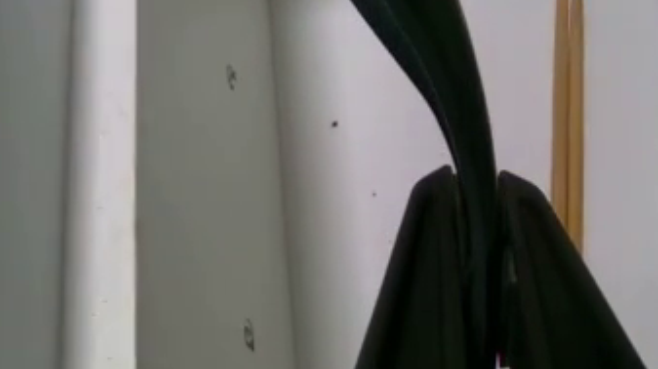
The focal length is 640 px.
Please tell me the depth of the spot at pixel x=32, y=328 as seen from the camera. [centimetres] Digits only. 14.5
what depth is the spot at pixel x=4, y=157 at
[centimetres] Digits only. 14.9
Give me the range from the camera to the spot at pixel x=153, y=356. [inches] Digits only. 6.2
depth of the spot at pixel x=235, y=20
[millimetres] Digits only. 277
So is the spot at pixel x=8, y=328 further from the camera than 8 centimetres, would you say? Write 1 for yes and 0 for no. 1
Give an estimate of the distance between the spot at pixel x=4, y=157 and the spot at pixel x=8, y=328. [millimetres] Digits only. 37
